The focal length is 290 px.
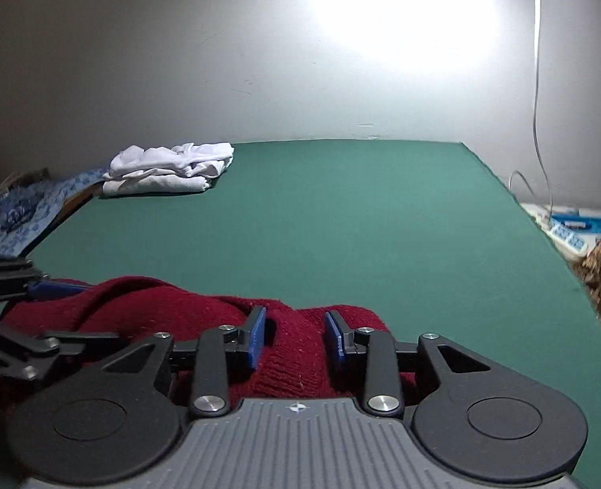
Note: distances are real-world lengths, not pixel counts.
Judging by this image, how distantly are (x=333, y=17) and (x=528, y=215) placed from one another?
1.770 feet

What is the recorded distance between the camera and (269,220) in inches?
14.41

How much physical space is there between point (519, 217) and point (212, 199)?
0.449m

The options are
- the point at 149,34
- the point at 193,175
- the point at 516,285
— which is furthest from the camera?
the point at 149,34

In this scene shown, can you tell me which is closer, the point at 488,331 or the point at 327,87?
the point at 488,331

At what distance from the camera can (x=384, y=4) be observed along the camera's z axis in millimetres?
457

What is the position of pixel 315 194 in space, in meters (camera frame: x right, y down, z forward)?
(0.021, -0.071, 0.414)

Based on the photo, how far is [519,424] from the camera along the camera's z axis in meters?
0.039

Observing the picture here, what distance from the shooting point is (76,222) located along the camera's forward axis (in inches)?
17.19

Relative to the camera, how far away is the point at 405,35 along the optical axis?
1.611ft

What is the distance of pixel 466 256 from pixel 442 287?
60mm

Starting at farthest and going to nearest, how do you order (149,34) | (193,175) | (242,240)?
(149,34) → (193,175) → (242,240)

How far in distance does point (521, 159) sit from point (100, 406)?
85.6 cm

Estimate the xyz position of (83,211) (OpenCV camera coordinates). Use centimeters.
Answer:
(-43.5, -6.5, 47.2)

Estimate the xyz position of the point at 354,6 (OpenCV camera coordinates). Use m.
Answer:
(0.118, -0.508, 0.472)

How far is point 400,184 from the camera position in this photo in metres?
0.421

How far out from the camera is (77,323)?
0.123 m

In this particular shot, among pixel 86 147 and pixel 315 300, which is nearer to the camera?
pixel 315 300

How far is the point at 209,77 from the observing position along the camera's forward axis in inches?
23.90

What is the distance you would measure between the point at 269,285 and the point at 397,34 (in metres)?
0.590

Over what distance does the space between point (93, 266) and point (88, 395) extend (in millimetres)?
346

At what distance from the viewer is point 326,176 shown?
465 mm
